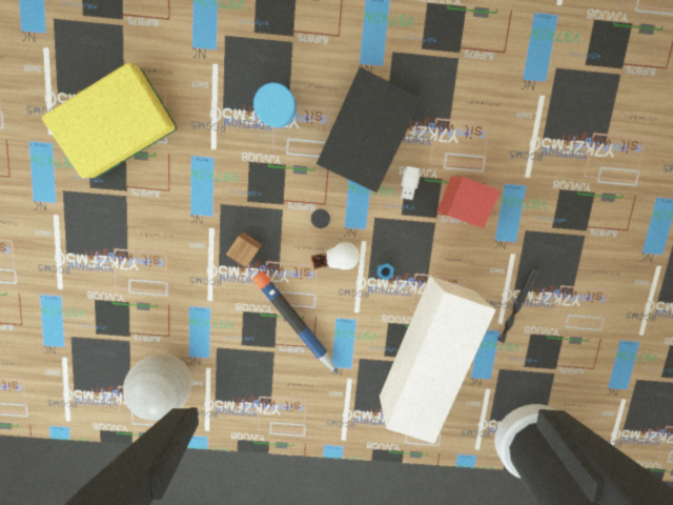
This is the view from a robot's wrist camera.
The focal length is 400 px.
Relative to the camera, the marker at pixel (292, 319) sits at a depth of 436 millimetres.
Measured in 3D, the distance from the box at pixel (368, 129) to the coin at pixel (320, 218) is 102 millimetres.
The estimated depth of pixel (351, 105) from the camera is 385 millimetres.
